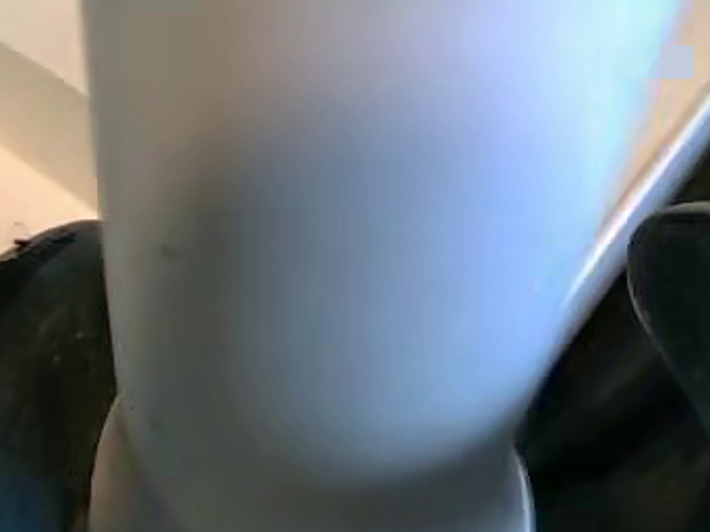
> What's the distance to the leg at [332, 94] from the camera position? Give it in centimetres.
5 cm
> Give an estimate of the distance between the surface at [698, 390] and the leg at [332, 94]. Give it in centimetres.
6 cm
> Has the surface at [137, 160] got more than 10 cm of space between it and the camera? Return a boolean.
false
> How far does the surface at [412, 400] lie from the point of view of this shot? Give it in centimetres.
6 cm
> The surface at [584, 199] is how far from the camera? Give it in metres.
0.07 m
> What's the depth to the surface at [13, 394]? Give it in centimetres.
7 cm
